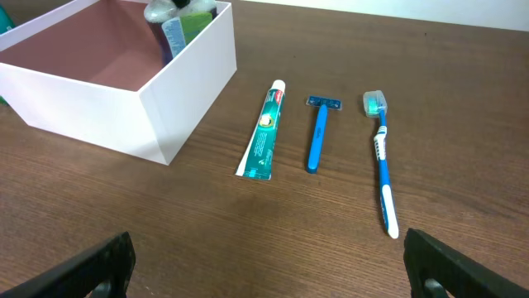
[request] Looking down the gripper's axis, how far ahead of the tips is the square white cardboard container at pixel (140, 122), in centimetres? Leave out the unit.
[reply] 14.9
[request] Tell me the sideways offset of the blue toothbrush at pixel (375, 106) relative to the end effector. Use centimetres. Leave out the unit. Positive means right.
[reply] 13.6
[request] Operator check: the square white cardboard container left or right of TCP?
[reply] left
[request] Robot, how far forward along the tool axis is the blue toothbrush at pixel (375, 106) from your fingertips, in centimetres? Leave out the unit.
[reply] 24.5
